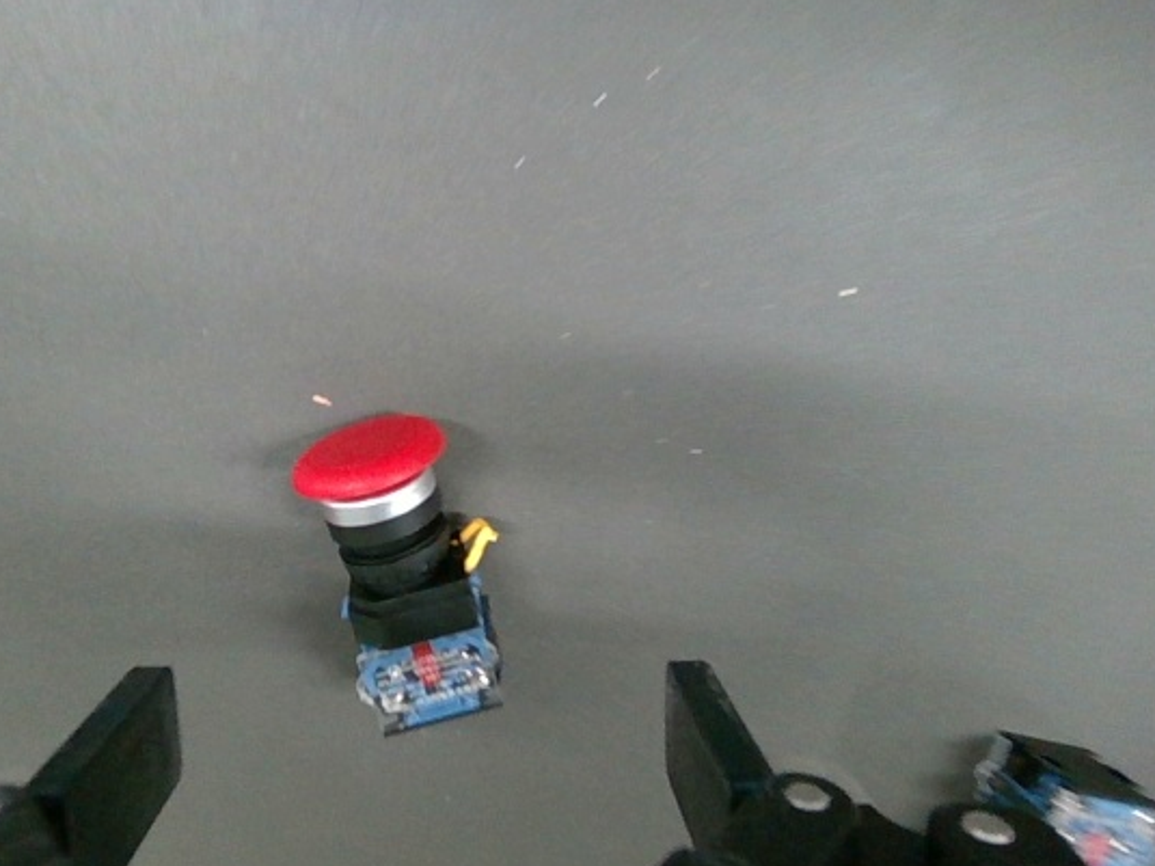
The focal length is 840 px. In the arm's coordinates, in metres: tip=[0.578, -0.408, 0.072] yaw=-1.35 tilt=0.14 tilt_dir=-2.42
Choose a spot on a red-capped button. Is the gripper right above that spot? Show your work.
Red-capped button: at (368, 458)
Where the gripper would land: (422, 608)
Offset right in the image ~ -0.012 m
Offset up in the image ~ 0.040 m
Image right, in the arm's axes = (cos(yaw), sin(yaw)) = (cos(-1.35), sin(-1.35)) = (0.219, -0.976)
Image up, in the arm's axes = (-sin(yaw), cos(yaw)) = (0.976, 0.219)
Move = offset right * image right + offset up * image up = -0.012 * (0.219, -0.976) + 0.040 * (0.976, 0.219) = (0.036, 0.020) m
New position = tip + move = (0.578, -0.408) + (0.036, 0.020) = (0.614, -0.388) m
Distance to move = sqrt(0.036**2 + 0.020**2) = 0.041 m
Lined up (within 0.02 m)? 0.041 >= 0.02, so no
